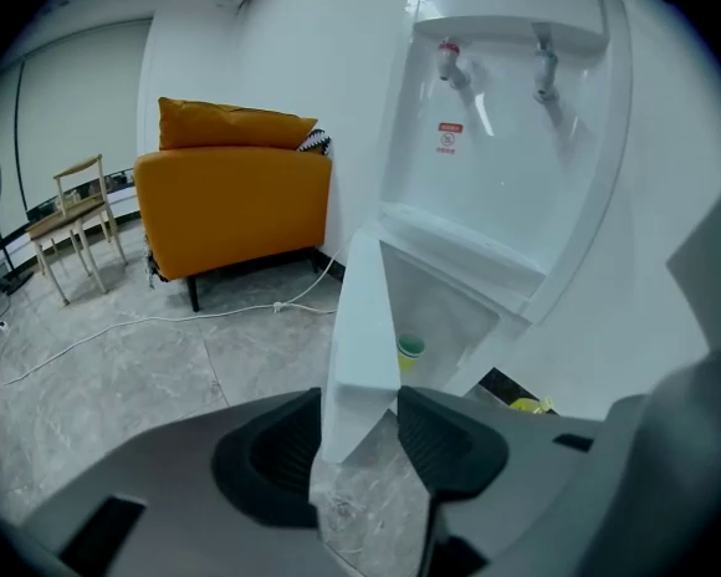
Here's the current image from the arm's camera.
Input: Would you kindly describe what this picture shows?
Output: A gripper with dark jaws is around a white, panel-like part in front of a white water dispenser, with orange furniture and a wooden chair in the background.
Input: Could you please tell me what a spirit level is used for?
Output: A spirit level is used to check whether a surface is perfectly horizontal or vertical.
Input: In terms of distance to the camera, which is greater: the red label at (450, 139) or point (209, 146)?
Output: point (209, 146)
Input: Which is the more distant of point (412, 239) and point (337, 244)?
Output: point (337, 244)
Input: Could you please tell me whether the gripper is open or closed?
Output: Partly open, around something white
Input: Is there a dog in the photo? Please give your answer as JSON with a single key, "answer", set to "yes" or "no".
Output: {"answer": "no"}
